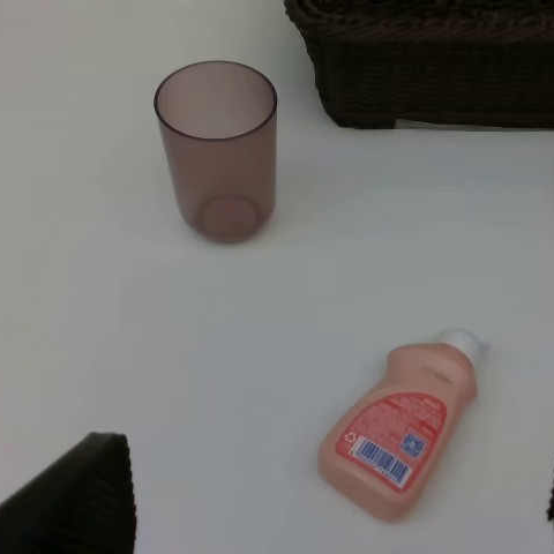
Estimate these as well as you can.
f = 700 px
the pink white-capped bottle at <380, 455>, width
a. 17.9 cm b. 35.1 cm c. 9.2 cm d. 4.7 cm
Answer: d
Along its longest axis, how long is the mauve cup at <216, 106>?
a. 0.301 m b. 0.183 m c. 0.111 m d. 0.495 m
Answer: c
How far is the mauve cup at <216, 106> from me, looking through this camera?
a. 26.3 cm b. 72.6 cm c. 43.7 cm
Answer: c
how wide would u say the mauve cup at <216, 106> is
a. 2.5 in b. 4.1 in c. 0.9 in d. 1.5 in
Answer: a
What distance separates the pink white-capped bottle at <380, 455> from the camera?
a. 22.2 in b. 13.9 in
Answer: b
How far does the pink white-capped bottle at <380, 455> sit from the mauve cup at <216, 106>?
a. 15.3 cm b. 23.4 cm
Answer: b
